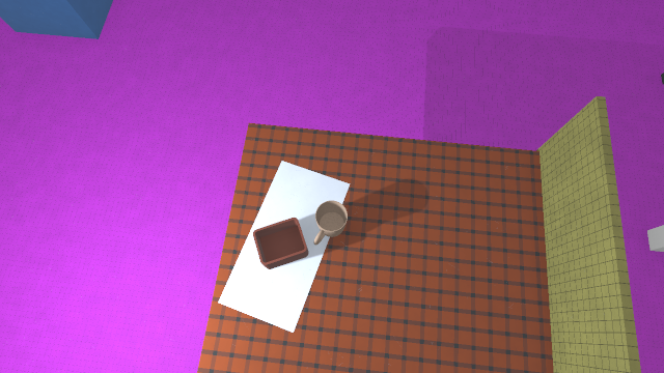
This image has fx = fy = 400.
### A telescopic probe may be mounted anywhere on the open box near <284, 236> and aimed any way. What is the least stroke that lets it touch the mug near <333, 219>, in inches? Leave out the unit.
0.8

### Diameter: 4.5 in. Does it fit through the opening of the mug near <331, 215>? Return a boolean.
False

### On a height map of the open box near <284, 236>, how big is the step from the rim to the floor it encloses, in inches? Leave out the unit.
2.7

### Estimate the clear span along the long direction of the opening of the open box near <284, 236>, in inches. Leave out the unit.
4.4

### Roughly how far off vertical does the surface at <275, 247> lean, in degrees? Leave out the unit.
90

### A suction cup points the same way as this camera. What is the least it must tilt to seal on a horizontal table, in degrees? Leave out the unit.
20

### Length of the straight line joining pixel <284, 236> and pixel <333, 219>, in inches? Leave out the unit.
5.7

